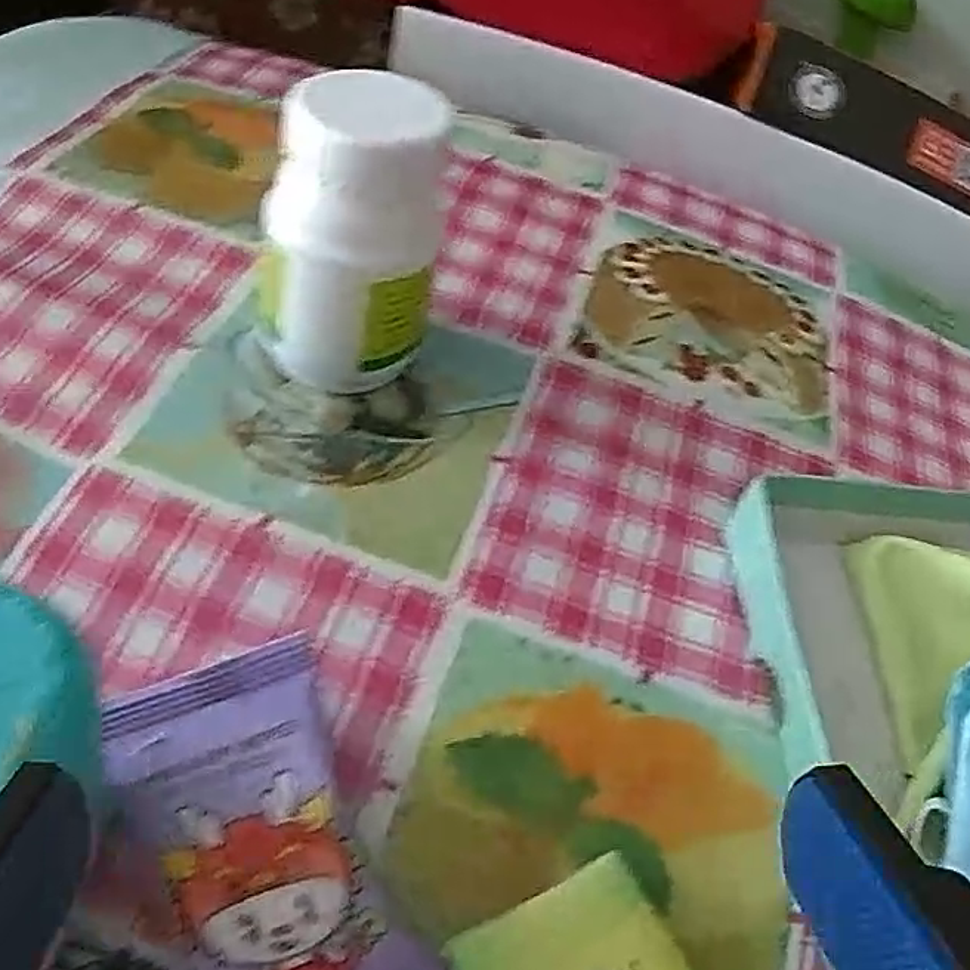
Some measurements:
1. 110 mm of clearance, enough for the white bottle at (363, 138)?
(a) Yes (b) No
a
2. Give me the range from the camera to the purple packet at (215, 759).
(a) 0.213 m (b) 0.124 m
a
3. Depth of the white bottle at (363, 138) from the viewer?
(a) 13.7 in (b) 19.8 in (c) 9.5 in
c
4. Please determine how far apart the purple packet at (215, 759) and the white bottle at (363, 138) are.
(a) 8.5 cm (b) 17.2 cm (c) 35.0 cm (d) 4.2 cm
b
